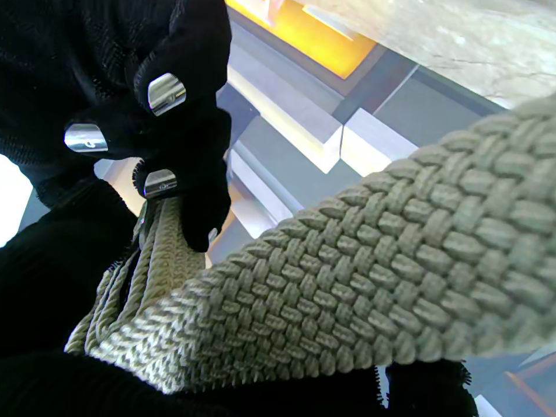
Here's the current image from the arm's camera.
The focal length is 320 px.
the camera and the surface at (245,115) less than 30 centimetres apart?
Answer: No.
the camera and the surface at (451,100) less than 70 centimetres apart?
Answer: Yes.
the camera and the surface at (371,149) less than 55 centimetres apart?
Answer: Yes.
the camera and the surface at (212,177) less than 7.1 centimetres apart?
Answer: No.
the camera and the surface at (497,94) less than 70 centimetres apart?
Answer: Yes.
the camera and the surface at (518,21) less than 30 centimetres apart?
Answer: Yes.
